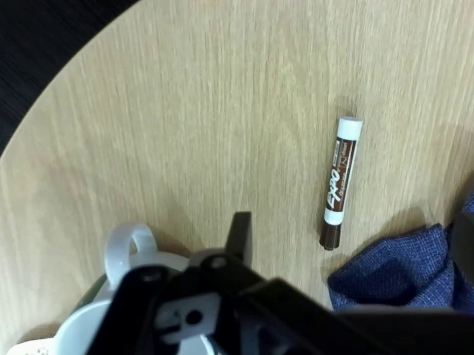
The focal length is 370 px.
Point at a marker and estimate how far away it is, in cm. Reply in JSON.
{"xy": [341, 176], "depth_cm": 30.0}
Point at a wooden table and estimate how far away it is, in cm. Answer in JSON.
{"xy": [182, 126], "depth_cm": 30.0}
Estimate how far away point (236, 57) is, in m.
0.281
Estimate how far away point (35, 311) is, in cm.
36.5
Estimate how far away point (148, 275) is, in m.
0.105
